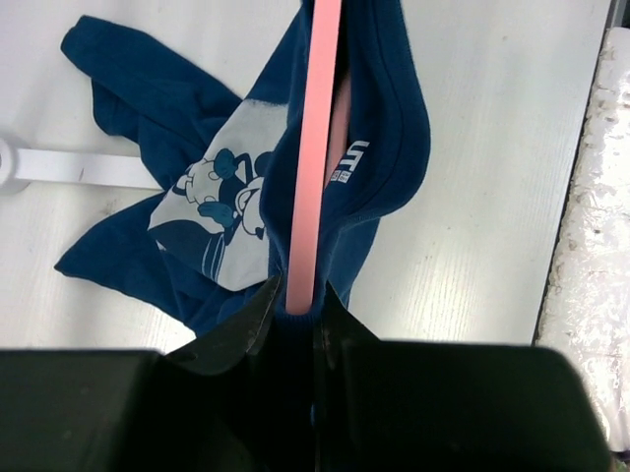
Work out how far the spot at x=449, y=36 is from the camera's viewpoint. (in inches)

14.7

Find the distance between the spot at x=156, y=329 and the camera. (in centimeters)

38.1

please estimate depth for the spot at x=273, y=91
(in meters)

0.329

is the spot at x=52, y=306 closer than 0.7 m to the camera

yes

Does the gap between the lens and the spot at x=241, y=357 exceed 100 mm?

no

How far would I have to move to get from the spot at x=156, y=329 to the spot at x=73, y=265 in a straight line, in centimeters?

9.8

